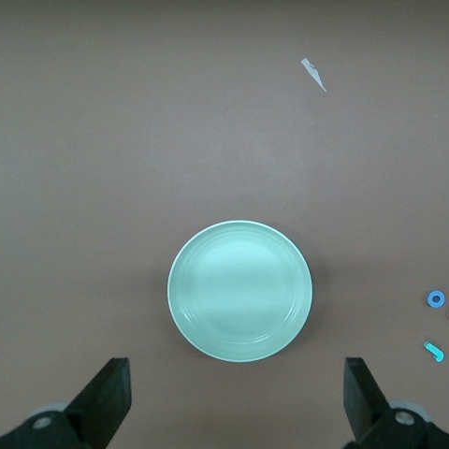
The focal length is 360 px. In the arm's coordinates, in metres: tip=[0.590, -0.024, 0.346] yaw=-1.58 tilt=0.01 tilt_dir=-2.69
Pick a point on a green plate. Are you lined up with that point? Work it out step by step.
Green plate: pixel (240, 284)
Spot straight below the gripper: (252, 248)
Offset right in the picture ≈ -0.018 m
Offset up in the picture ≈ -0.052 m
Picture right, in the arm's axes = (cos(yaw), sin(yaw)) = (cos(-1.58), sin(-1.58)) = (-0.009, -1.000)
Picture up, in the arm's axes = (-sin(yaw), cos(yaw)) = (1.000, -0.009)
Move = offset right × picture right + offset up × picture up = -0.018 × (-0.009, -1.000) + (-0.052) × (1.000, -0.009) = (-0.052, 0.018) m
Target = tip + move = (0.590, -0.024) + (-0.052, 0.018) = (0.538, -0.006) m
Length of the move = √((-0.052)² + 0.018²) = 0.055 m
Lined up (within 0.02 m)? 0.055 ≥ 0.02, so no
